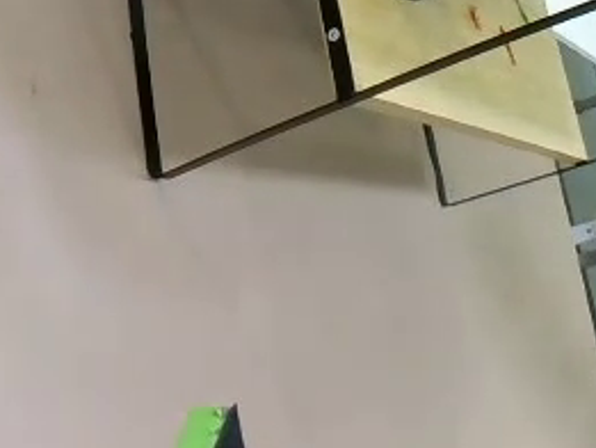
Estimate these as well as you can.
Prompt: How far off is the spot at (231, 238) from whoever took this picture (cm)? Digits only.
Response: 59.9

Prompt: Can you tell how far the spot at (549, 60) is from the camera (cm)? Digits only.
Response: 75.6

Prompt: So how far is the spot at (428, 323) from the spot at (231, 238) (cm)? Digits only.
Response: 27.7

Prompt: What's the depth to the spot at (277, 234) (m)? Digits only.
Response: 0.644

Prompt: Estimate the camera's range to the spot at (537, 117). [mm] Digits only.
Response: 677

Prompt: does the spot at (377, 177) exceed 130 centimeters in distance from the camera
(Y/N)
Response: N

